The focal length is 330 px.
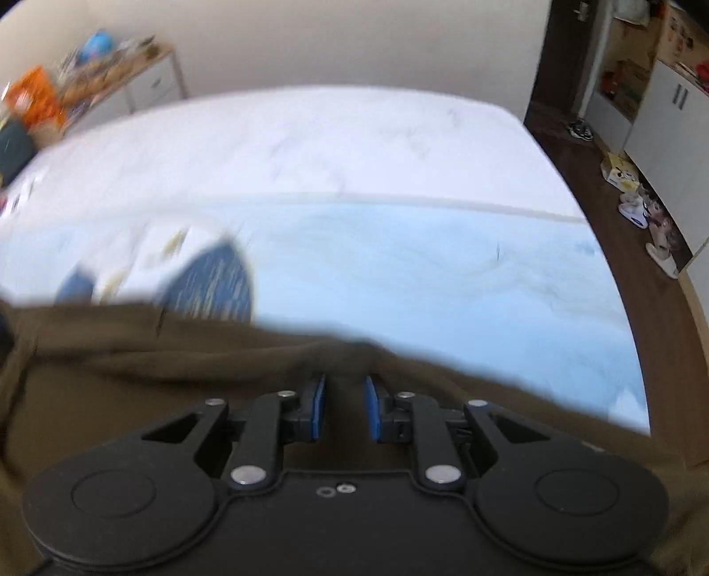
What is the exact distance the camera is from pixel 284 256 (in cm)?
25.2

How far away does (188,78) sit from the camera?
2.924 feet

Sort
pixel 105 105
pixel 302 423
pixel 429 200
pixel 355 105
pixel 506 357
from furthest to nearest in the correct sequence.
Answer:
1. pixel 105 105
2. pixel 355 105
3. pixel 429 200
4. pixel 506 357
5. pixel 302 423

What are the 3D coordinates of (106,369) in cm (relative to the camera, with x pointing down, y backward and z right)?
(3.7, -15.1, -14.0)

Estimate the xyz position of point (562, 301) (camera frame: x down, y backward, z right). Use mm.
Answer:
(-3, -215, 165)

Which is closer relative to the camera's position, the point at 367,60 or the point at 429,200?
the point at 429,200

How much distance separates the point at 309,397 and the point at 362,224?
19.0cm

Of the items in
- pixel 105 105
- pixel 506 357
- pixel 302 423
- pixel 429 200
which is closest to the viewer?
pixel 302 423

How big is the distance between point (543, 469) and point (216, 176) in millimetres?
371

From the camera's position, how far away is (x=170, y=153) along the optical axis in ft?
1.207

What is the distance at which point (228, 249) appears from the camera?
0.852 ft

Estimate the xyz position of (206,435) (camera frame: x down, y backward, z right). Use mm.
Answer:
(31, -69, -34)

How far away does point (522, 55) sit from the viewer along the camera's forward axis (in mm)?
704

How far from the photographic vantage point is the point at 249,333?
0.168 meters

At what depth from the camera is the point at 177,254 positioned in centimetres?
26.1

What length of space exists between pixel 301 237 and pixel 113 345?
0.543 feet

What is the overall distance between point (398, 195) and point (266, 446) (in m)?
0.264

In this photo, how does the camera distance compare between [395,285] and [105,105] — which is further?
[105,105]

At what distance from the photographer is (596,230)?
4.034ft

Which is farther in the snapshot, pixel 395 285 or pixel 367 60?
pixel 367 60

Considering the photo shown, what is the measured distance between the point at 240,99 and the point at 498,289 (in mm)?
490

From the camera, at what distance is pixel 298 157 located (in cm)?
33.1

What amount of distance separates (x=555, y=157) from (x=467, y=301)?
78.27 inches
